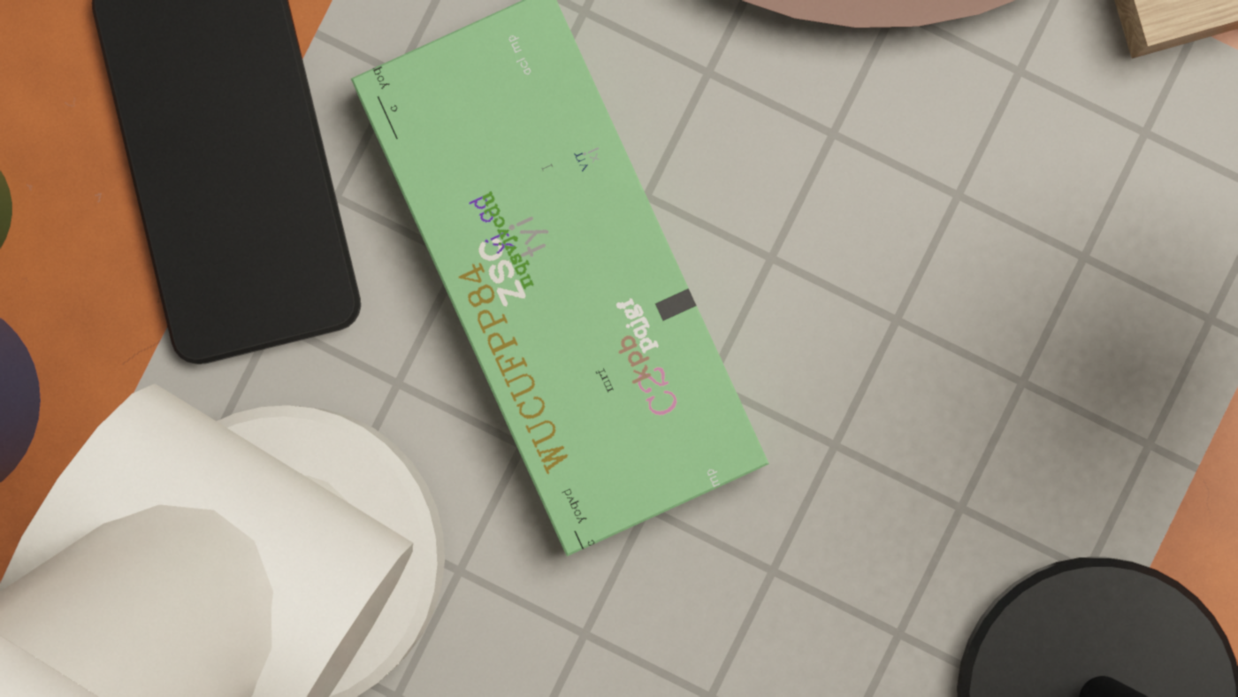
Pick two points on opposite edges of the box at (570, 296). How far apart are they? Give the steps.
Physical size ≈ 18.8 cm
Endpoints: (450, 32), (668, 510)
Size in the image = sqrt((668 - 450)^2 + (510 - 32)^2) = 525 px
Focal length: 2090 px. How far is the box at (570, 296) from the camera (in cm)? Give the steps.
Depth = focal length * physical size / size in the image = 2090 * 18.8 / 525 = 74.8 cm
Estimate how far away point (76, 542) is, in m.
0.554
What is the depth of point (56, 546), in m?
0.575
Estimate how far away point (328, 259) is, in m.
0.764
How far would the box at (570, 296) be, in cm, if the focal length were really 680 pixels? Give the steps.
Depth = focal length * physical size / size in the image = 680 * 18.8 / 525 = 24.4 cm
